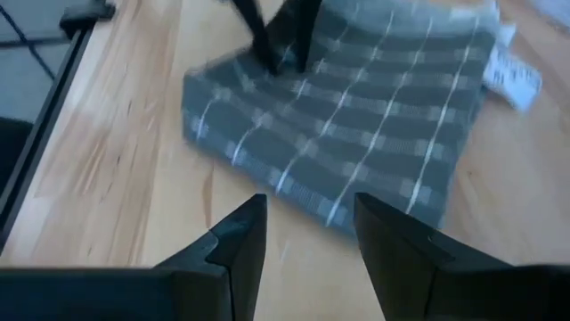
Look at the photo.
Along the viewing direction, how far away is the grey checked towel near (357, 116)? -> The z-distance from the camera to the grey checked towel near (357, 116) is 216 millimeters.
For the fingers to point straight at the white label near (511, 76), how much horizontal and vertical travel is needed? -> Aiming the tool tip at the white label near (511, 76) without moving forward requires 170 millimeters right and 39 millimeters up.
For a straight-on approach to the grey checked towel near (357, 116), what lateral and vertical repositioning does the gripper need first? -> The sideways and vertical offset from the gripper's axis to the grey checked towel near (357, 116) is 44 millimeters right and 12 millimeters up.
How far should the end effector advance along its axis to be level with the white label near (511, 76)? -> Measured along the approach axis, the fingertips are short of the white label near (511, 76) by 142 millimeters.
